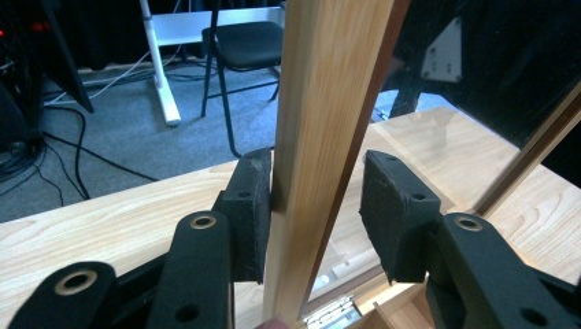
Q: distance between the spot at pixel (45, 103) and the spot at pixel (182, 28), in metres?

About 0.782 metres apart.

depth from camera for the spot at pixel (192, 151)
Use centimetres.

The camera is 131.2 centimetres from the spot at pixel (192, 151).

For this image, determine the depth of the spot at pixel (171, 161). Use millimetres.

Roughly 1261 millimetres from the viewpoint.

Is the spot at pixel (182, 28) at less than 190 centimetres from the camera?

yep

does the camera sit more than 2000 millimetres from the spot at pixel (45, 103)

nope

